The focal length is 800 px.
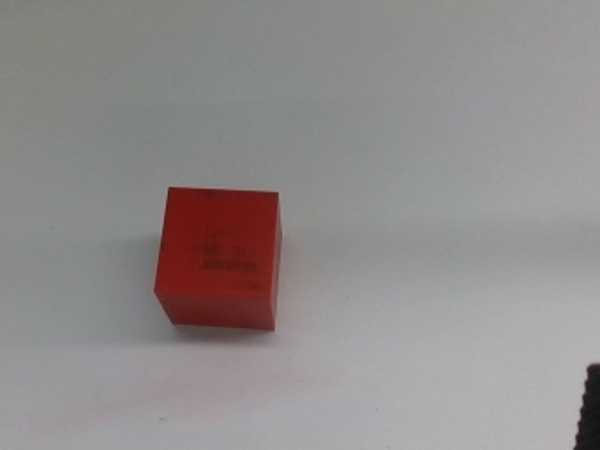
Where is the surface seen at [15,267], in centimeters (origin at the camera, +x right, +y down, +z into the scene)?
(-14.8, 2.2, 40.6)

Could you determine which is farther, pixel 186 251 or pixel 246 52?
pixel 246 52

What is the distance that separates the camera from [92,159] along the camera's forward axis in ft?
1.418

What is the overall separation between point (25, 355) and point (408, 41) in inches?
10.54

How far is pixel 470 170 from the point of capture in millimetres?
423

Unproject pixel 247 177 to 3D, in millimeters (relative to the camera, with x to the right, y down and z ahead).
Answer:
(-28, -25, 425)

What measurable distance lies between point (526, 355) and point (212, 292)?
0.495 feet

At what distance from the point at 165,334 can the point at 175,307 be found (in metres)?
0.034

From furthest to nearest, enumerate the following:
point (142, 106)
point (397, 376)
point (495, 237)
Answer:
point (142, 106), point (495, 237), point (397, 376)

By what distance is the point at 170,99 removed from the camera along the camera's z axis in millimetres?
447

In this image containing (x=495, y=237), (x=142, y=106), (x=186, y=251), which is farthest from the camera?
(x=142, y=106)

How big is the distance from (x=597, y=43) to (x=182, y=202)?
0.250 meters

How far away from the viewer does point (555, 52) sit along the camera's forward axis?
45.1cm

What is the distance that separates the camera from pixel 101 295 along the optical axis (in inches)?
15.71

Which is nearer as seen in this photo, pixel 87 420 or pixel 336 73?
pixel 87 420

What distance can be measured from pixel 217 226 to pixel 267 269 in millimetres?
30

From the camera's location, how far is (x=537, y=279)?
0.398 meters

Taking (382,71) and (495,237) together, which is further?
(382,71)

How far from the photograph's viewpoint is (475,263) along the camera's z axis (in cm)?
40.3

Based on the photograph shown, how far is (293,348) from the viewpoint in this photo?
0.386m

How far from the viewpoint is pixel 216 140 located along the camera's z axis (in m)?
0.435

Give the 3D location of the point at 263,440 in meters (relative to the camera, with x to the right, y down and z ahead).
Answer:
(-0.017, 0.099, 0.368)

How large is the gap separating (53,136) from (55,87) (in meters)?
0.034
